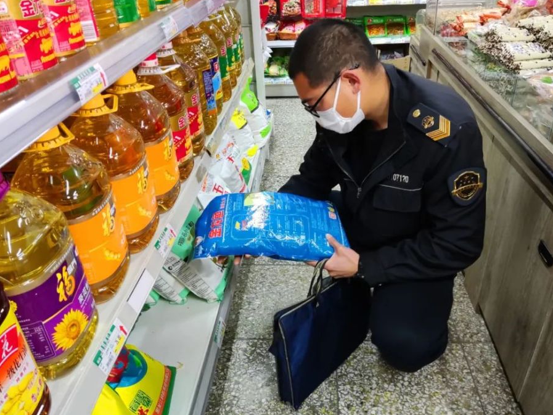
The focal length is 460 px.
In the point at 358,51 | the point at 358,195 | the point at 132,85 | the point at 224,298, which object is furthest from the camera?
the point at 224,298

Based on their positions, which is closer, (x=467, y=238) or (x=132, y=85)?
(x=132, y=85)

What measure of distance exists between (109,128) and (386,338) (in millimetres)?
1218

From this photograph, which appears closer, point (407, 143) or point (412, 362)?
point (407, 143)

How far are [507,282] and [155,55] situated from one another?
156 cm

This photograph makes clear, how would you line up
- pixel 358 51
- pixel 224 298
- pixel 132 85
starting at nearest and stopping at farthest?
pixel 132 85, pixel 358 51, pixel 224 298

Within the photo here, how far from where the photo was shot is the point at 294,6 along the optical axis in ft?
16.0

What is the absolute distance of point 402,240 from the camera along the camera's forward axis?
5.55 ft

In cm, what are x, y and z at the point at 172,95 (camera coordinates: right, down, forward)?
(-32, -34, 142)

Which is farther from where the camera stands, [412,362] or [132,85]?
[412,362]

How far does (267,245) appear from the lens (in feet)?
5.03

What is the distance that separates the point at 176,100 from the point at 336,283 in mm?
859

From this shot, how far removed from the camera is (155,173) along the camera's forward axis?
1220mm

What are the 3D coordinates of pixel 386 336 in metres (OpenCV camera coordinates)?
(0.41, 0.48, 1.71)

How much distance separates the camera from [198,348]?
1.72 m

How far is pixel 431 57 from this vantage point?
313 cm

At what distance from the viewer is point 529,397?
1629 millimetres

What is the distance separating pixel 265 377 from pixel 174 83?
1219 millimetres

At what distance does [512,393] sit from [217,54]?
1.81m

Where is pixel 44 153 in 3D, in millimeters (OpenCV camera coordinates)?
(-470, -108, 941)

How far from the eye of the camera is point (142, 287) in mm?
1052

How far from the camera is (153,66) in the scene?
1.29 m

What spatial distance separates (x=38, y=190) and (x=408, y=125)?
107 cm
